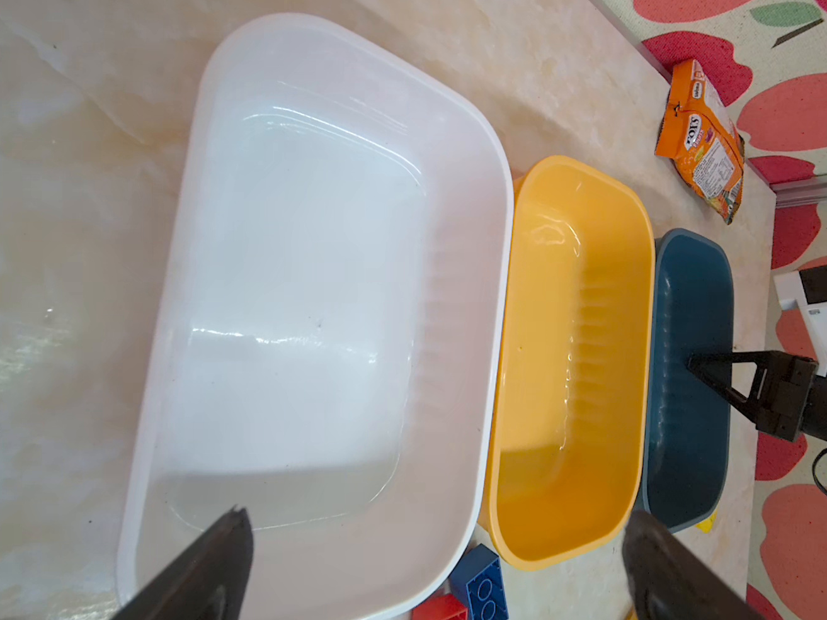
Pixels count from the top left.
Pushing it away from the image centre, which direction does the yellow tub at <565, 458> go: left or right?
right
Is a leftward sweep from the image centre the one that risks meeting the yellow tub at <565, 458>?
no
